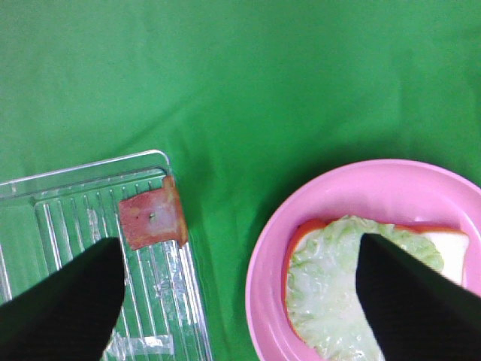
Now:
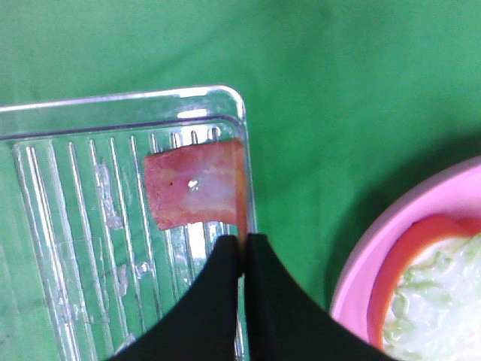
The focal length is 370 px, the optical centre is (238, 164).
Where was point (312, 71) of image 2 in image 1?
[219, 136]
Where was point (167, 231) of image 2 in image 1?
[137, 251]
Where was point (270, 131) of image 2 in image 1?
[198, 176]
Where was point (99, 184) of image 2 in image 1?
[91, 223]
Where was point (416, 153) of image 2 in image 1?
[293, 180]
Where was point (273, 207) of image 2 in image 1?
[206, 227]
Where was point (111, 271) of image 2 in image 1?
hidden
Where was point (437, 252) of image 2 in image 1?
[307, 240]
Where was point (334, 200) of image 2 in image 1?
[246, 217]
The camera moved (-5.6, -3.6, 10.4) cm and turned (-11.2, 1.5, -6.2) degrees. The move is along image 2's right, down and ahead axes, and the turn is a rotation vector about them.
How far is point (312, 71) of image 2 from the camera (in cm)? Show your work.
Same point in image 1: (219, 136)
Lens distortion: small
Corrected for the turn = (219, 136) rotated by (11.2, -1.5, 6.2) degrees = (216, 59)
Shift in x = 216 - 312 = -96 px
Pixels from centre = 216 - 238 = -22 px
Depth = (focal length * move right - pixels from centre * move ahead) / shift = (370 * (-5.6) - (-22) * 10.4) / (-96) = (-2072 - (-228.8)) / (-96) = -1843.2 / (-96) = 19.2 cm
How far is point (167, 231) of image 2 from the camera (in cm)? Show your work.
Same point in image 1: (137, 251)
Lens distortion: small
Corrected for the turn = (137, 251) rotated by (11.2, -1.5, 6.2) degrees = (124, 166)
Shift in y = 166 - 231 = -65 px
Pixels from centre = 166 - 164 = 2 px
Depth = (focal length * move down - pixels from centre * move ahead) / shift = (370 * (-3.6) - 2 * 10.4) / (-65) = (-1332 - 20.8) / (-65) = -1352.8 / (-65) = 20.8 cm
